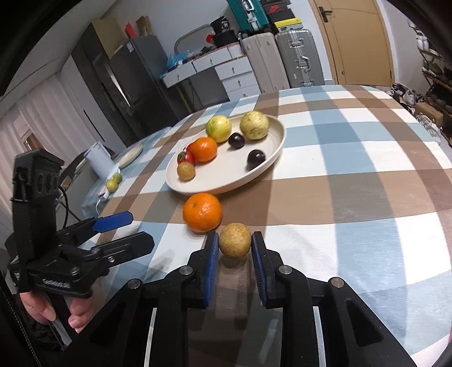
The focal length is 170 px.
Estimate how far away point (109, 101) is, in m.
1.844
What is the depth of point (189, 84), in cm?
190.0
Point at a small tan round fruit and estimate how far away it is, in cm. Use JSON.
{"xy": [235, 240], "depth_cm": 11.5}
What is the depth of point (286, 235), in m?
0.147
